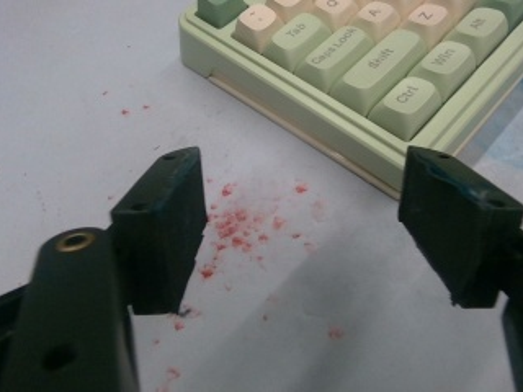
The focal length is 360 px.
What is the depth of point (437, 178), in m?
0.09
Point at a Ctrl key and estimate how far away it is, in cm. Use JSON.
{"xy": [411, 103], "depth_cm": 12.4}
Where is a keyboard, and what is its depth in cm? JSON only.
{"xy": [381, 77], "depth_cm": 13.2}
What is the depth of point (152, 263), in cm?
7.6
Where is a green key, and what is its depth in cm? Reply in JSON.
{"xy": [303, 35], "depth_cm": 14.8}
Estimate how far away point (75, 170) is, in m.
0.17
